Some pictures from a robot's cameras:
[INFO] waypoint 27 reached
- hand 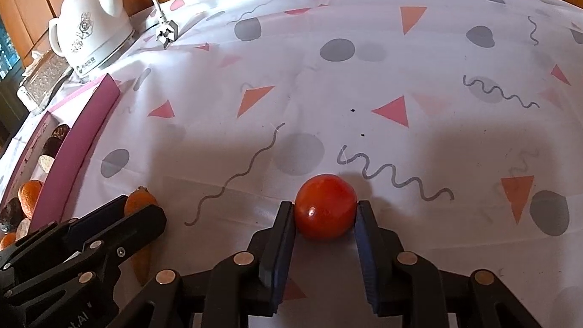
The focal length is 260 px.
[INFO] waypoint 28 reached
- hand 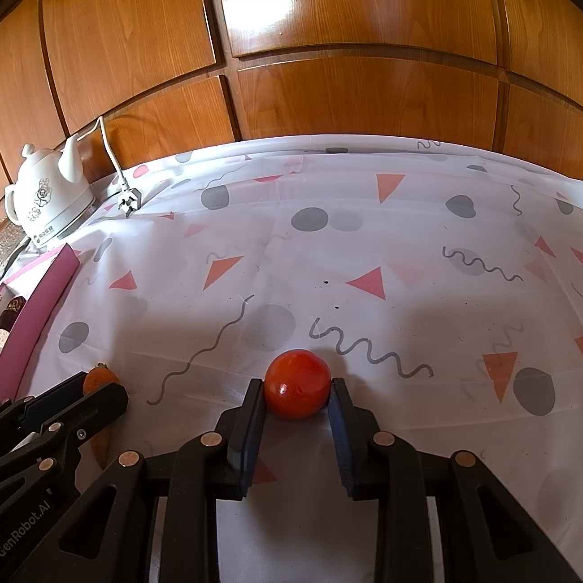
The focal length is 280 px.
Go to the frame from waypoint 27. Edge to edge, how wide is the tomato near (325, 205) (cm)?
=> 2.7 centimeters
